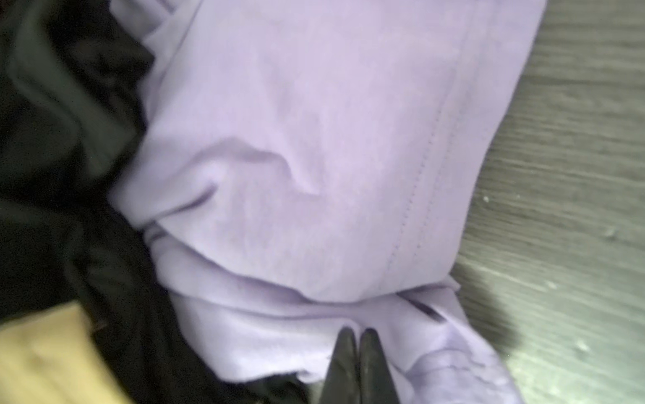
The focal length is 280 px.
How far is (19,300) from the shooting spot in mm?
113

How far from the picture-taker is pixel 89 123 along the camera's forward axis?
10.2 cm

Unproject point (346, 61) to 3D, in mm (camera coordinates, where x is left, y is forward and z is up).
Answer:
(-8, 87, 42)

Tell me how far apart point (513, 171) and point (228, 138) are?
102mm

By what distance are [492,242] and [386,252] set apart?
4.6 centimetres

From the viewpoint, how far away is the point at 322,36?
89mm

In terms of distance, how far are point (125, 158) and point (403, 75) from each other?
0.108m

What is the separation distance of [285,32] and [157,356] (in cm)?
11.7

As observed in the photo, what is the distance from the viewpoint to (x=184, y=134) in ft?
0.359

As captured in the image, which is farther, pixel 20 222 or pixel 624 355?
pixel 20 222

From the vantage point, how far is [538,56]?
8.4 cm

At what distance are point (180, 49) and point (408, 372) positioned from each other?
0.477 ft

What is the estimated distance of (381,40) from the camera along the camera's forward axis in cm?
8.3

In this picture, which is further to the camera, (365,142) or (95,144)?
(95,144)

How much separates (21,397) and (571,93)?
0.594ft

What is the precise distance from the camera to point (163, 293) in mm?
121

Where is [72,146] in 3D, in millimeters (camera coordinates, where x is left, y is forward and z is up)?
(90, 114, 19)

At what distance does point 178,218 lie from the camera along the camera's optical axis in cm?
11.2

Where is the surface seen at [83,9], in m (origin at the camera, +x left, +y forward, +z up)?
(0.083, 0.106, 0.063)

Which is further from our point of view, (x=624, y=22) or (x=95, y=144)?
(x=95, y=144)

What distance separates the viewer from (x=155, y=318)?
0.117m
